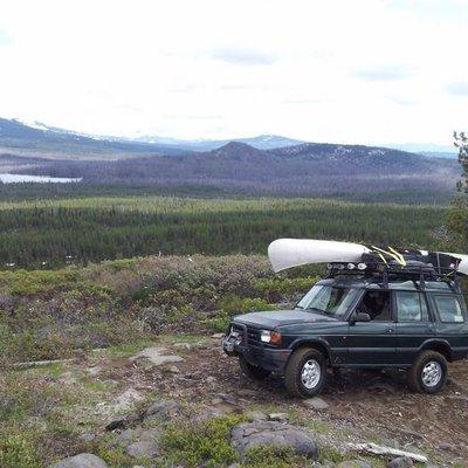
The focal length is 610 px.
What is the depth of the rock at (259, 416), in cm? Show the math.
Endpoints: (248, 415), (267, 415)
True span ~ 28.7 cm
Apparent span = 267 - 248 = 19 px
Distance = focal length * true span / apparent span = 610 * 28.7 / 19 = 921.4 cm
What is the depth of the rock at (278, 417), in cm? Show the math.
Endpoints: (268, 416), (289, 417)
True span ~ 31.8 cm
Apparent span = sqrt((289 - 268)**2 + (417 - 416)**2) = 21 px
Distance = focal length * true span / apparent span = 610 * 31.8 / 21 = 923.7 cm
